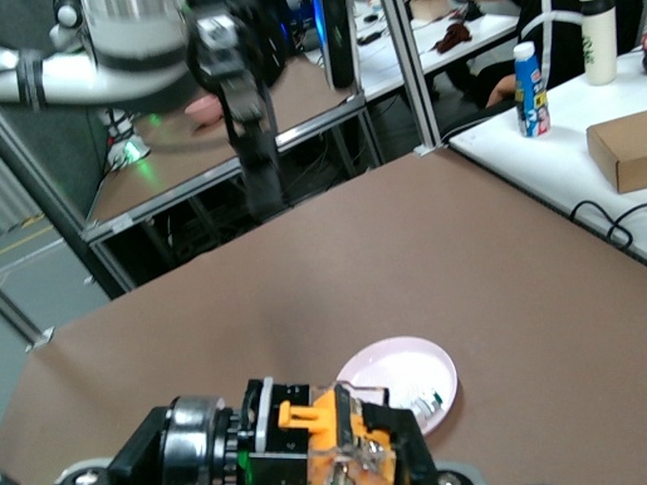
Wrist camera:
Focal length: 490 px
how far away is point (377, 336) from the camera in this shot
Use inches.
roughly 31.3 in
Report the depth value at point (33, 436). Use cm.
roughly 90.5 cm
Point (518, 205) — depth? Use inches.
roughly 36.8 in
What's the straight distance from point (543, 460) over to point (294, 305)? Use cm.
roughly 51.5 cm
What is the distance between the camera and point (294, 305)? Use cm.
roughly 93.8 cm
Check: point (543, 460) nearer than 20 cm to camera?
no
